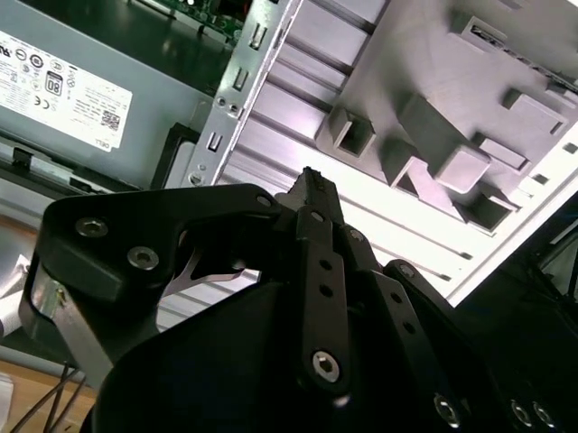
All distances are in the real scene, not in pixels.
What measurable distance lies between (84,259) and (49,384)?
1.014 m

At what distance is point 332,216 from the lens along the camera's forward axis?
13.2 centimetres

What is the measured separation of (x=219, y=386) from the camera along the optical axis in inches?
2.41

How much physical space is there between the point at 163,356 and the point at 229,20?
308 mm

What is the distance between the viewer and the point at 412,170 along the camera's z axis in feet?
1.234

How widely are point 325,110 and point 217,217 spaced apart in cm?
28.3

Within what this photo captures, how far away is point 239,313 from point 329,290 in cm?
2.3

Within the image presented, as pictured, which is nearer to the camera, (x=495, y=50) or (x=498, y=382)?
(x=498, y=382)

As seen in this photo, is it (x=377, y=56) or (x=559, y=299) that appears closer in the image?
(x=377, y=56)

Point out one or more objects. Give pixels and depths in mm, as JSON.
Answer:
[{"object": "slatted table", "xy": [302, 86], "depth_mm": 346}, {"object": "grey fixture block", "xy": [433, 54], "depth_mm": 318}]

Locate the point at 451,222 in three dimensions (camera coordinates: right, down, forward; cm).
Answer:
(19.0, 1.0, 41.6)

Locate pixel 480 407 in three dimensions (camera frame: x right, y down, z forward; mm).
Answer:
(44, 45, 81)

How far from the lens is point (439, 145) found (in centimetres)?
24.6

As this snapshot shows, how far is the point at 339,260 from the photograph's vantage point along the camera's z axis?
0.102 m

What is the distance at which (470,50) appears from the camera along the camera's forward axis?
0.314m

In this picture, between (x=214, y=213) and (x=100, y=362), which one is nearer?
(x=100, y=362)

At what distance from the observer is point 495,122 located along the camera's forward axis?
346 millimetres

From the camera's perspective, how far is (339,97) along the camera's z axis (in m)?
0.344
